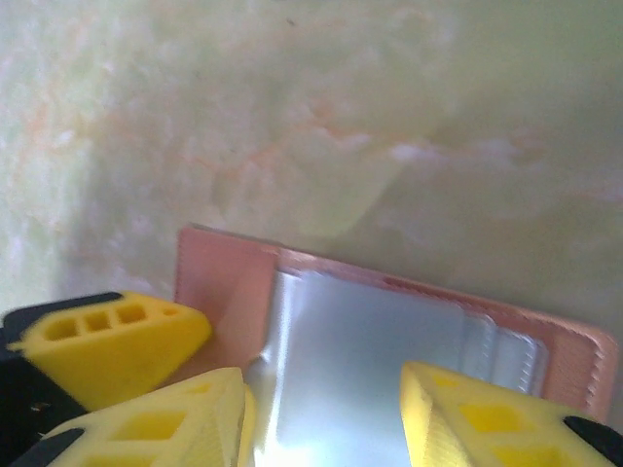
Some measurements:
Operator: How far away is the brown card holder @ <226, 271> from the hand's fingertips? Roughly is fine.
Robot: 8 centimetres
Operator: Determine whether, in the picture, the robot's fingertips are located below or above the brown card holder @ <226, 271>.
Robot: below
